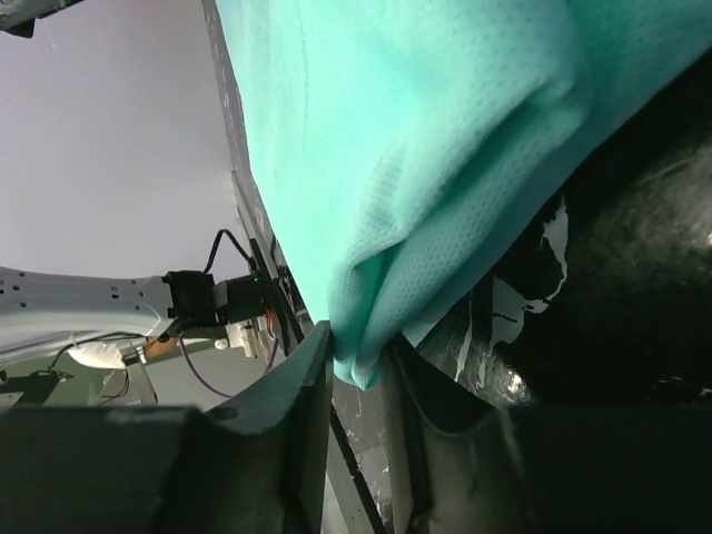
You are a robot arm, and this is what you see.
- From the camera's point of view, which is nearer: the point at [279, 478] or the point at [142, 179]?
= point at [279, 478]
- Say whether the point at [590, 347] is located less than 210 mm from the camera that shot this.
= Yes
- How far does the camera sit from the point at [501, 280] (millimeters)? No need to be exact. Leave out the unit.
= 111
- Estimate the camera's range to the point at [557, 160]. (in millimeters) No need to be exact. Leave out the unit.
= 78
